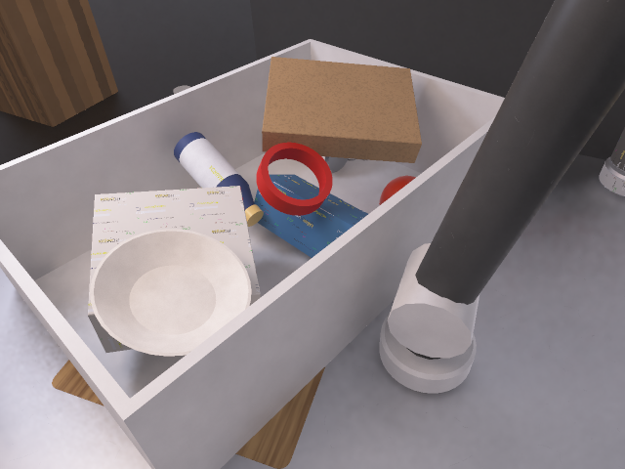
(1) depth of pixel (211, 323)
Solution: about 435 millimeters
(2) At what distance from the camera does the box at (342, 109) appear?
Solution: about 613 millimeters
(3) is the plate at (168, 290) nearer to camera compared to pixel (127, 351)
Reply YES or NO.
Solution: YES
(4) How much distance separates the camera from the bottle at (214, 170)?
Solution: about 644 millimeters
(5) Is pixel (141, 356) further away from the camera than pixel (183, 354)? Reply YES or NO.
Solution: YES
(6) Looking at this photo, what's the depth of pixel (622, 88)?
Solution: about 273 millimeters
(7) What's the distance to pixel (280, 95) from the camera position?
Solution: about 620 millimeters
